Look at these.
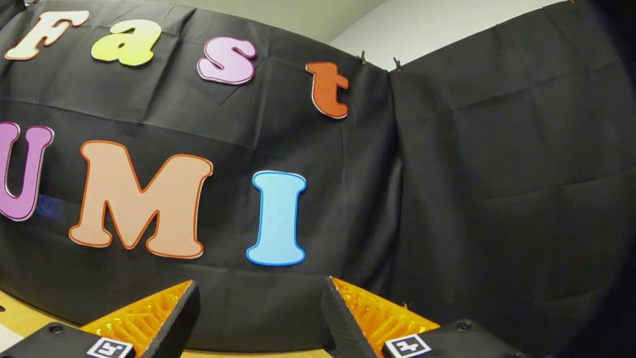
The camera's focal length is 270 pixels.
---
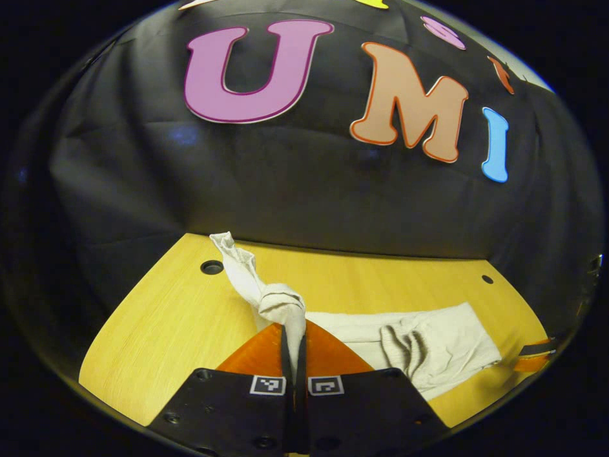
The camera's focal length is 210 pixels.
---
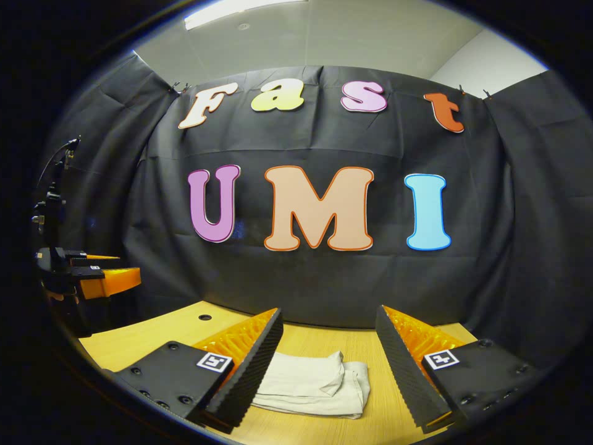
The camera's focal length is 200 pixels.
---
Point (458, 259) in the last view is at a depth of 0.462 meters.
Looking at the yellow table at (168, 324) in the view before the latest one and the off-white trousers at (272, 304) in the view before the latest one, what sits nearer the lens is the off-white trousers.
